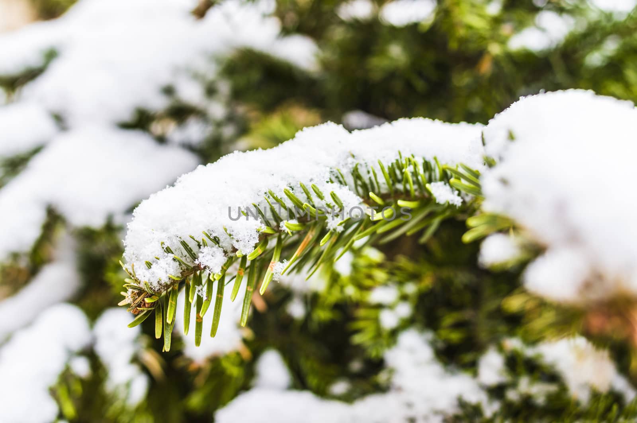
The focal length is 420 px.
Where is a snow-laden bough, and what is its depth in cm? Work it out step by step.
Pixel: (293, 210)
Opposite edges: (125, 268), (479, 144)
Span in pixels = √((479 - 125)² + (268 - 144)²) = 375 px
True span ≈ 12.5 cm
Distance from the camera = focal length · true span / span in pixels = 420 · 12.5 / 375 = 14.0 cm
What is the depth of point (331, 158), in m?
0.148
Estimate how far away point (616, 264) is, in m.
0.104
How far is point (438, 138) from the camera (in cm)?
15.5
